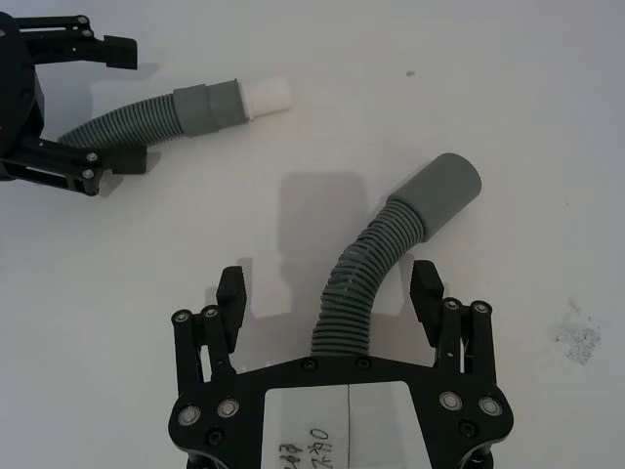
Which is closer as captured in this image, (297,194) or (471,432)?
(471,432)

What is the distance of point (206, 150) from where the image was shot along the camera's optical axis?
0.220 metres

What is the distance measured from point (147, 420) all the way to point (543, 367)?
17.4cm

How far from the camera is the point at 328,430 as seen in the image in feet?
0.322

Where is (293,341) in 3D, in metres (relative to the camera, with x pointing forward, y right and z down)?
(0.177, -0.010, 0.049)

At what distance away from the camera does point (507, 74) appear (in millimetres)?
225

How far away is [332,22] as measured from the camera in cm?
25.6

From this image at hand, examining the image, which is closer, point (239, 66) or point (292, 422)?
point (292, 422)

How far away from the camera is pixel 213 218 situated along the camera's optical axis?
203mm

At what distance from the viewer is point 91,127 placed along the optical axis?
0.647ft

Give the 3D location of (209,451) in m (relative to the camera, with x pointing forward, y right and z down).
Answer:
(0.094, -0.026, 0.054)

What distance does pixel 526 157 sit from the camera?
0.202 meters

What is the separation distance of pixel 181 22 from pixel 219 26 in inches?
1.13

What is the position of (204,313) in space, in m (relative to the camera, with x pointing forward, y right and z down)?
(0.150, -0.043, 0.031)

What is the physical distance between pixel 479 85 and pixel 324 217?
12.3cm

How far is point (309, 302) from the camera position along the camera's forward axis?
0.184 m

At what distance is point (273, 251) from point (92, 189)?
9.1 centimetres

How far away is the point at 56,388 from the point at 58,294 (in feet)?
0.150

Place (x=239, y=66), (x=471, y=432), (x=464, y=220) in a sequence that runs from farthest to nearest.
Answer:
(x=239, y=66)
(x=464, y=220)
(x=471, y=432)

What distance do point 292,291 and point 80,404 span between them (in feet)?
0.356

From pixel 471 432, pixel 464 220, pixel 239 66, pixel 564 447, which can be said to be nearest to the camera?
pixel 471 432

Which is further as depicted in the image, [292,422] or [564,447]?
[564,447]

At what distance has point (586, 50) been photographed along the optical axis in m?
0.228
